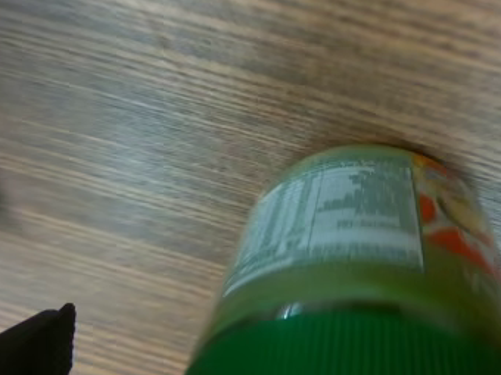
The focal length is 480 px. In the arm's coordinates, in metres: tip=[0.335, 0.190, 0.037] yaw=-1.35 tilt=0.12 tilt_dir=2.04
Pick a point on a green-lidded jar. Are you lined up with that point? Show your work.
Green-lidded jar: pixel (366, 333)
Where the gripper would land: (320, 209)
Offset right in the image ~ 0.012 m
Offset up in the image ~ 0.020 m (as if seen from straight overhead; perspective puts the point's pixel below the landing spot)
Image right, in the arm's axes = (cos(yaw), sin(yaw)) = (cos(-1.35), sin(-1.35)) = (0.219, -0.976)
Image up, in the arm's axes = (-sin(yaw), cos(yaw)) = (0.976, 0.219)
Move = offset right * image right + offset up * image up = 0.012 * (0.219, -0.976) + 0.020 * (0.976, 0.219) = (0.022, -0.007) m
Goal = tip + move = (0.335, 0.190) + (0.022, -0.007) = (0.357, 0.183) m
Distance to move = sqrt(0.022**2 + (-0.007)**2) = 0.023 m
Lined up (within 0.02 m)? 0.023 >= 0.02, so no
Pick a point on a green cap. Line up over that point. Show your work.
Green cap: pixel (332, 368)
Where the gripper would land: (320, 209)
Offset right in the image ~ 0.007 m
Offset up in the image ~ 0.018 m (as if seen from straight overhead; perspective puts the point's pixel below the landing spot)
Image right, in the arm's axes = (cos(yaw), sin(yaw)) = (cos(-1.35), sin(-1.35)) = (0.219, -0.976)
Image up, in the arm's axes = (-sin(yaw), cos(yaw)) = (0.976, 0.219)
Move = offset right * image right + offset up * image up = 0.007 * (0.219, -0.976) + 0.018 * (0.976, 0.219) = (0.019, -0.003) m
Goal = tip + move = (0.335, 0.190) + (0.019, -0.003) = (0.354, 0.187) m
Distance to move = sqrt(0.019**2 + (-0.003)**2) = 0.019 m
Lined up before the move (within 0.02 m)? 0.019 < 0.02, so yes
